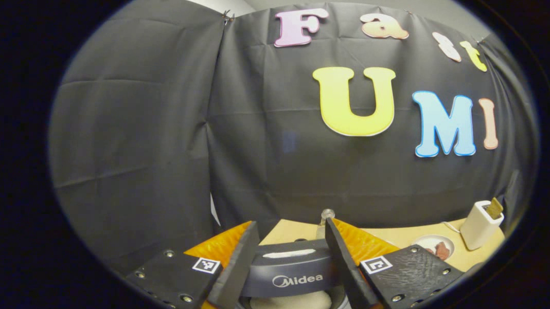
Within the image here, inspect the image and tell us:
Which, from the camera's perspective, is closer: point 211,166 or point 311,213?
point 311,213

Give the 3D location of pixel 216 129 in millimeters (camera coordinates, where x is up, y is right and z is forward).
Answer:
(145, -309, 814)

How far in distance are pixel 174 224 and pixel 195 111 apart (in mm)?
643

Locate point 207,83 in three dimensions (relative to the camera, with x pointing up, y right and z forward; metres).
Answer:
(0.449, -0.394, 0.797)

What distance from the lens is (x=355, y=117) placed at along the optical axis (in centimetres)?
58.1

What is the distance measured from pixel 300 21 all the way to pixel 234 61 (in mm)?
475

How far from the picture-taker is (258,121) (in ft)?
2.424

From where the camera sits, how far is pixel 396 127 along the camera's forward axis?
52.2cm

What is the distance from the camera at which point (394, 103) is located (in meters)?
0.513

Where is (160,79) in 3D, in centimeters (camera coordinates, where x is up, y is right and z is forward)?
(37.6, -54.8, 55.4)

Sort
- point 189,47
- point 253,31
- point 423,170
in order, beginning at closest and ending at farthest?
point 423,170
point 189,47
point 253,31

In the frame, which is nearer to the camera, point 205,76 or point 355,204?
point 355,204

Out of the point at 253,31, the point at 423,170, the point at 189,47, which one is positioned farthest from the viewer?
the point at 253,31

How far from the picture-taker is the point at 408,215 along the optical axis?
0.550m

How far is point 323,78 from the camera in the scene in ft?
2.041

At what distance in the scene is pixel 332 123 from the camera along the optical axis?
0.617 m

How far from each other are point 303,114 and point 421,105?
537 millimetres

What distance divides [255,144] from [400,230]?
0.835 m

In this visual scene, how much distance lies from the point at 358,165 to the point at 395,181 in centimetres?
20.0

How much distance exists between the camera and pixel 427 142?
46.8 centimetres

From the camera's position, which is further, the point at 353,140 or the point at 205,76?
the point at 205,76

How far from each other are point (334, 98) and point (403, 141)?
1.173 ft

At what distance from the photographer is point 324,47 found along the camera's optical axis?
2.001 ft
